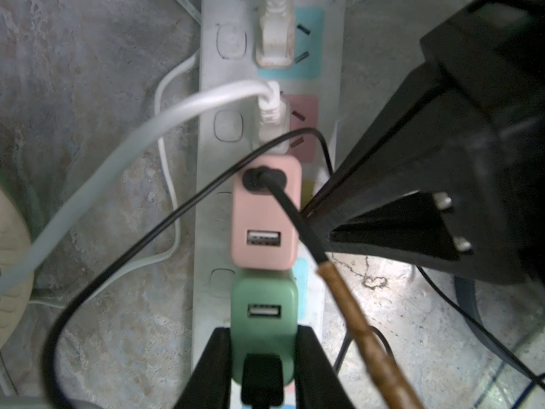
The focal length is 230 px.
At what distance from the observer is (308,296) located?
139 millimetres

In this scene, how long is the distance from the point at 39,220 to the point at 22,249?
0.049 metres

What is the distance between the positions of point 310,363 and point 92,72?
8.08 inches

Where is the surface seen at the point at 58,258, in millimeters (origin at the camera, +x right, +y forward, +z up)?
(-158, 161, -37)

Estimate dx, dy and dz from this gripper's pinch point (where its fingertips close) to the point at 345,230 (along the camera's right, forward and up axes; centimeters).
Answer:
(4.0, 1.9, 4.0)

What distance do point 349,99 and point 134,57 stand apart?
0.147m

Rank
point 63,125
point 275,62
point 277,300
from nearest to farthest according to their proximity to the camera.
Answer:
point 277,300
point 275,62
point 63,125

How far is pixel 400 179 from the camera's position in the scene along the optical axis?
0.243 ft

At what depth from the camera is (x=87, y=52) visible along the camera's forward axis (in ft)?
0.500

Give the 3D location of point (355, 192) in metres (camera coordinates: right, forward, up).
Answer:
(0.032, 0.089, 0.004)

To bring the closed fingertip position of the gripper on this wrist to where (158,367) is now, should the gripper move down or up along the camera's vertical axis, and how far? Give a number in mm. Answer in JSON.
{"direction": "down", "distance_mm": 63}

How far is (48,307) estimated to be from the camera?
16.4cm

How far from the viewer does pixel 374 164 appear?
8.3 centimetres

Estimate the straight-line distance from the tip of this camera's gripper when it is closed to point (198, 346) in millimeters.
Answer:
71

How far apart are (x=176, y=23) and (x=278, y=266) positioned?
0.163 m

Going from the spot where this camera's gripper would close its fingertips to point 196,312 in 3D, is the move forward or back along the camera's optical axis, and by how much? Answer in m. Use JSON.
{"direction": "forward", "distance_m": 0.046}

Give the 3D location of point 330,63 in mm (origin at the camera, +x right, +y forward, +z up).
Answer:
(32, 130, 74)

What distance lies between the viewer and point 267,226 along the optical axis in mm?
84

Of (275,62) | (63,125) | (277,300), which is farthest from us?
(63,125)

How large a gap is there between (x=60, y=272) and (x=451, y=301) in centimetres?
27.9

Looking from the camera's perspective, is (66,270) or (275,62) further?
(66,270)

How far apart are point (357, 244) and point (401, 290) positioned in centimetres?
8.1

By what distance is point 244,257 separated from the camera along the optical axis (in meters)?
0.084

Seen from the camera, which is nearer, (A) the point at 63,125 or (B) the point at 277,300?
(B) the point at 277,300

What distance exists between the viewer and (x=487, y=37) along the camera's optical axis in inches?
2.66

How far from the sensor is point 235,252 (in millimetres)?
84
